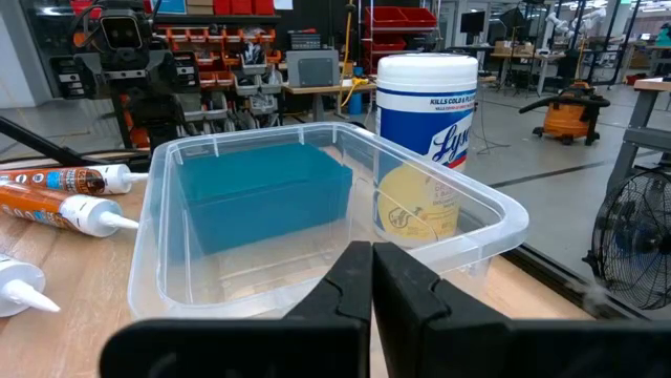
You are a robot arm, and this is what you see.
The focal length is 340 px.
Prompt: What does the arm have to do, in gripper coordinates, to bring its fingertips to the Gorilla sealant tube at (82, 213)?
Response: Move 0.327 m to the left, 0.116 m down and 0.283 m forward.

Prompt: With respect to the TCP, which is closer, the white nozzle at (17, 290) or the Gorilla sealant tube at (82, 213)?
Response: The white nozzle sits closer.

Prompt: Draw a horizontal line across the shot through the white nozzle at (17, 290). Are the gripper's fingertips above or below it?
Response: The gripper's fingertips appear above the white nozzle at (17, 290) in the shot.

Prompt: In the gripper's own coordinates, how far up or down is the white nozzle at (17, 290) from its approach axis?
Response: The up/down move of the end effector in its own frame that lines it up with the white nozzle at (17, 290) is 0.132 m down.

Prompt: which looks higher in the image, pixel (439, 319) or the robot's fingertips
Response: The robot's fingertips are higher in the image.

